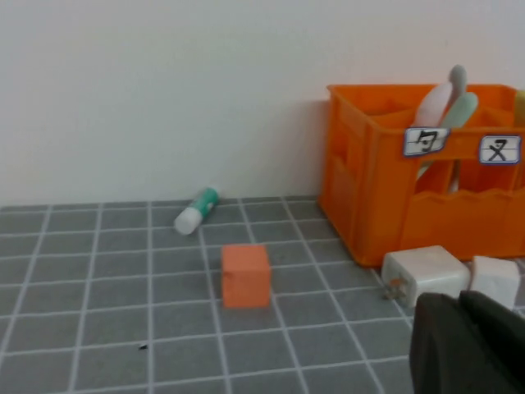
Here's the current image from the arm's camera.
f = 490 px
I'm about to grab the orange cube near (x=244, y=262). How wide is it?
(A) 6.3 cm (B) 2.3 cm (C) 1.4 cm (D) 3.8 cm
(D) 3.8 cm
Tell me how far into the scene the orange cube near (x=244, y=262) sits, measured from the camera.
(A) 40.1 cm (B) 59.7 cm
(A) 40.1 cm
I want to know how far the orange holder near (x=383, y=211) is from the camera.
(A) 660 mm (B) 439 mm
(B) 439 mm
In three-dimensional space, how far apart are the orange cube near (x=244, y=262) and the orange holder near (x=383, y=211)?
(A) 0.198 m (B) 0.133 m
(B) 0.133 m
